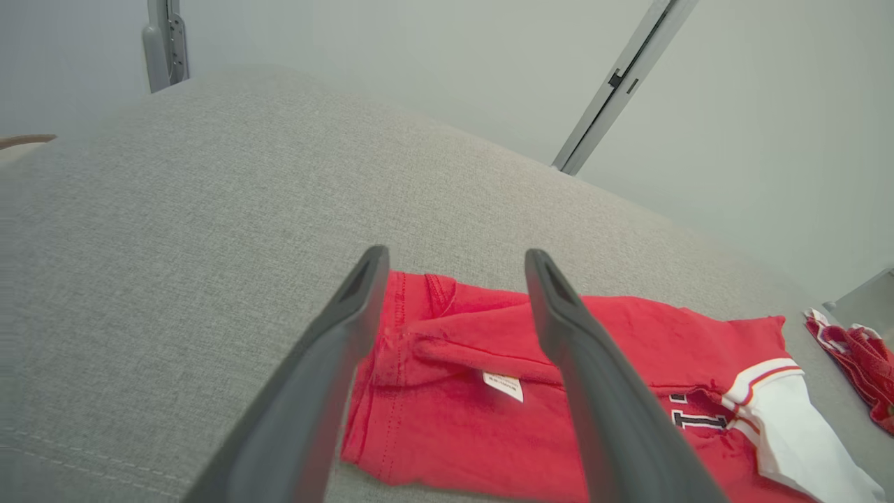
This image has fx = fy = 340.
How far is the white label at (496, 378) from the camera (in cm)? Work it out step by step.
Actual span ≈ 2.6 cm
Edge pixels: (483, 372), (521, 391)
Span in the image = √((521 - 483)² + (391 - 372)²) = 42 px
Depth = focal length × actual span / span in the image = 340 × 2.6 / 42 = 21.0 cm
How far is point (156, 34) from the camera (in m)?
0.661
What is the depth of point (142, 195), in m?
0.232
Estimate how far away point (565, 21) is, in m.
0.691
